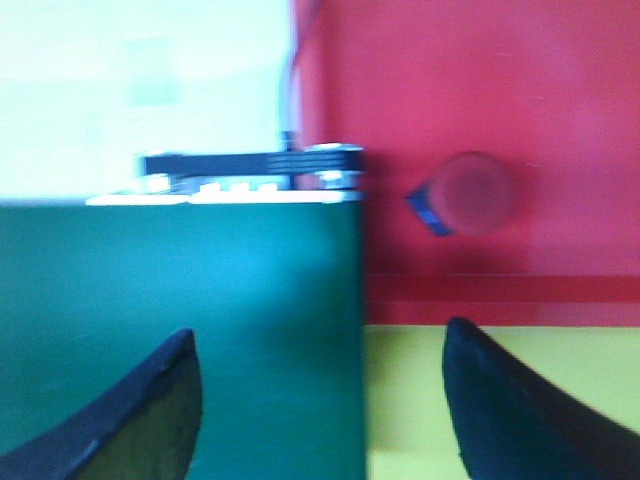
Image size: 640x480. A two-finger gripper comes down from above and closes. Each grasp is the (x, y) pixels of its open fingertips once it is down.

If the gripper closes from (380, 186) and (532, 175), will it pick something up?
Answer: Yes

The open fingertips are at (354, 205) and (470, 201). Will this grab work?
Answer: No

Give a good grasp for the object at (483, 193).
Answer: [[452, 134], [459, 252]]

